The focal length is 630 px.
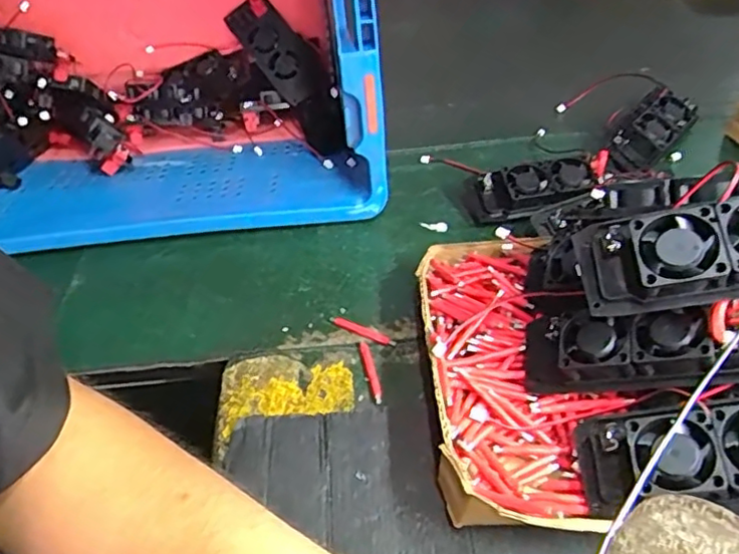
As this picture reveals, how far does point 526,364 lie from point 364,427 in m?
0.114

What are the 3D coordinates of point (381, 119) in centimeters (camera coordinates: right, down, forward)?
(1.0, -13.6, 54.4)

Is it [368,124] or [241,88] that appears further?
[241,88]

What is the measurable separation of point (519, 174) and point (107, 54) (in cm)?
51.6

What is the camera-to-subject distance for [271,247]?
1.899 ft

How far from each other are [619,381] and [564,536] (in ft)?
0.298

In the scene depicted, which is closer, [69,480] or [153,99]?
[69,480]

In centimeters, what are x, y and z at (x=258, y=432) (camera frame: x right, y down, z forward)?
(-7.4, 10.4, 42.0)

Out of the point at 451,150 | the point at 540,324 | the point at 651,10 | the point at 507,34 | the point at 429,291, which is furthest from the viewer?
the point at 507,34

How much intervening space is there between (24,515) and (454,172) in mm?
477

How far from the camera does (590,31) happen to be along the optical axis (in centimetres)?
127.9

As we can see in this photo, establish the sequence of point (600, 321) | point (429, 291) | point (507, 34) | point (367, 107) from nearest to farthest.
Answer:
point (600, 321), point (429, 291), point (367, 107), point (507, 34)

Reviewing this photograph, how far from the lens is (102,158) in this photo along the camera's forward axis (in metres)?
0.671

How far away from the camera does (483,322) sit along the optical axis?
42.6cm

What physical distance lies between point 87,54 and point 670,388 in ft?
2.376

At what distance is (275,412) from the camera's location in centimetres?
43.5

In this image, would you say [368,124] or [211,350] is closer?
[211,350]

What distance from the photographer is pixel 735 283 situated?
31.2 centimetres

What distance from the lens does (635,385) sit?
13.96 inches

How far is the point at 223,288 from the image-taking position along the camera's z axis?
1.788ft

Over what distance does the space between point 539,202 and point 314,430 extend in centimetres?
28.4

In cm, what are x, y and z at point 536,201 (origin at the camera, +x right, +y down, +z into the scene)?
(14.8, -6.7, 55.5)

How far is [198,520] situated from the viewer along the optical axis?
0.874 ft
